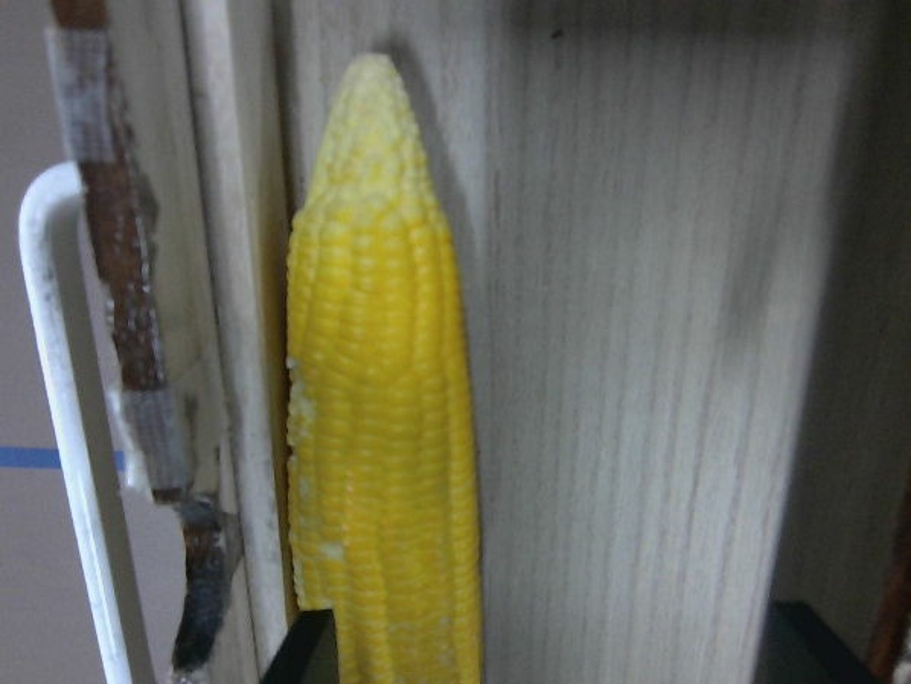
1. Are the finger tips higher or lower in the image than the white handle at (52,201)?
Lower
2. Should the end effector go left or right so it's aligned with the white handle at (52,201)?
Left
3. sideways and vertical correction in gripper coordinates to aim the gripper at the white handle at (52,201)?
Left by 110 millimetres, up by 94 millimetres
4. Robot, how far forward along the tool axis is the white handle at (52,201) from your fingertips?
6 millimetres
